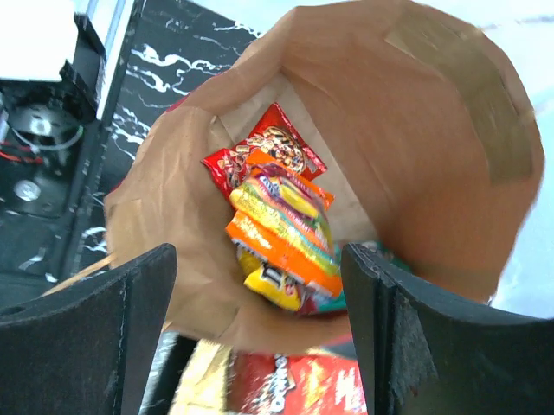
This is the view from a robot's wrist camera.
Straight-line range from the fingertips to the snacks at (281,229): 18.1 cm.
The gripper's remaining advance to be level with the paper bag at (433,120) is 16.6 cm.
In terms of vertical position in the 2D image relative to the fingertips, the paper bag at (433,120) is further up.
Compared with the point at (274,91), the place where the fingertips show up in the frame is lower.
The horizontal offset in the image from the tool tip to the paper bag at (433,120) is 14.8 cm right.
